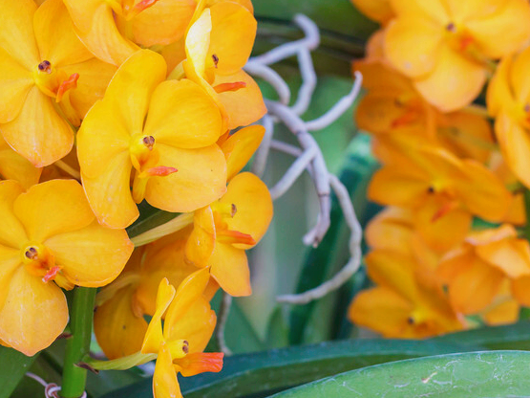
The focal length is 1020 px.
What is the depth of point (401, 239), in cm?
45.3
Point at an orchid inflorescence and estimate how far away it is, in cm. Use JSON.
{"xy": [84, 143], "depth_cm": 29.0}
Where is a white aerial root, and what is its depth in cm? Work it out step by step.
Position in the image: (308, 149)
Edges: (294, 18), (333, 290)
Apparent span = √((333 − 294)² + (290 − 18)²) = 275 px
Physical span ≈ 11.0 cm
Distance from the camera = focal length × physical span / apparent span = 1020 × 11.0 / 275 = 40.8 cm
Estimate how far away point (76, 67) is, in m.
0.32
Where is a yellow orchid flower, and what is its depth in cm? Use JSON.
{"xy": [180, 350], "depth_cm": 30.8}
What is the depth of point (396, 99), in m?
0.43
